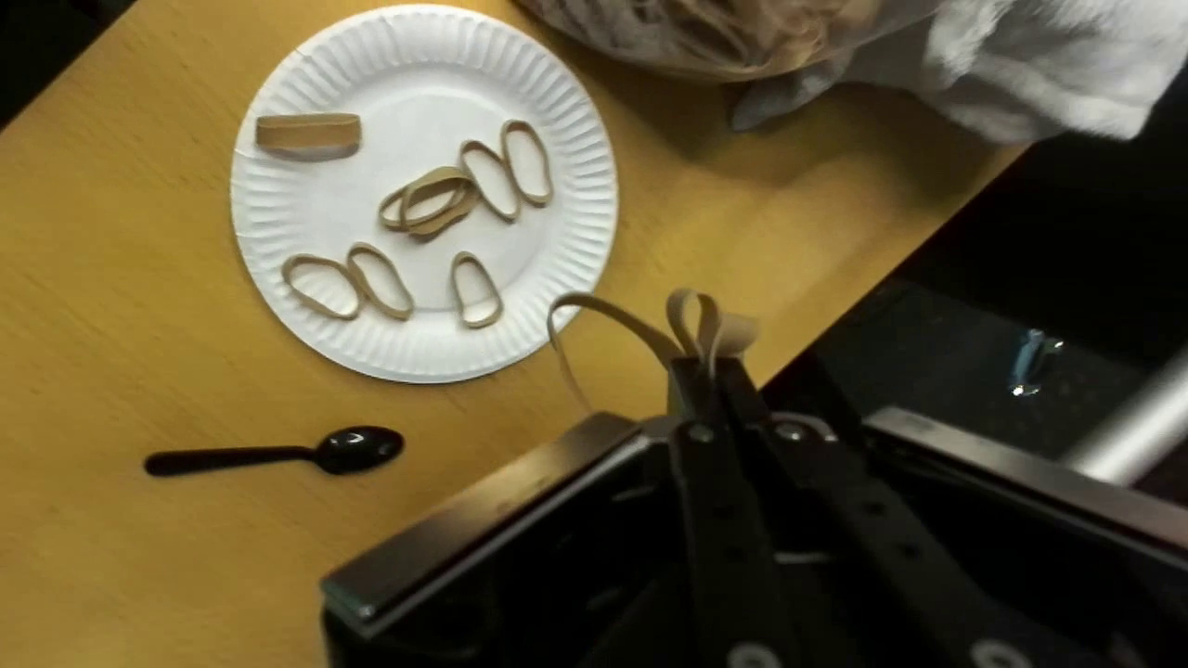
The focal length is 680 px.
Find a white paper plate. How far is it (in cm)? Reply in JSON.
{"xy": [418, 362], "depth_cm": 44.4}
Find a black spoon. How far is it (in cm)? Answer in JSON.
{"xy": [357, 449], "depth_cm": 45.3}
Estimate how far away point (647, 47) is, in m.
0.338
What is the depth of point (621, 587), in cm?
12.1
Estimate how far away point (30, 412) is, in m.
0.401
